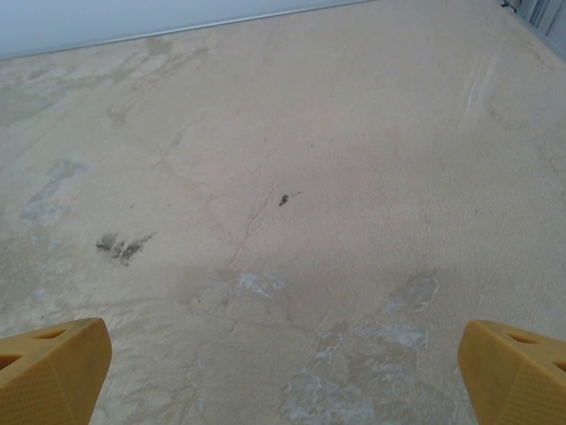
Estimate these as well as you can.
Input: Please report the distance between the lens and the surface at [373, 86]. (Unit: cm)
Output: About 26.7 cm.
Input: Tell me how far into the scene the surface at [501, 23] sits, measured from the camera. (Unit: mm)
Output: 301 mm.
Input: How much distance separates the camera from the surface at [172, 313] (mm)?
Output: 171 mm, roughly.
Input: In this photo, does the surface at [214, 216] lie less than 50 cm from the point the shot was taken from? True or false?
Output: true
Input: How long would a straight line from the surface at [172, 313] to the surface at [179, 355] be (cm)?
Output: Close to 2.1 cm.
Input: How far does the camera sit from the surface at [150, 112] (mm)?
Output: The camera is 281 mm from the surface at [150, 112].
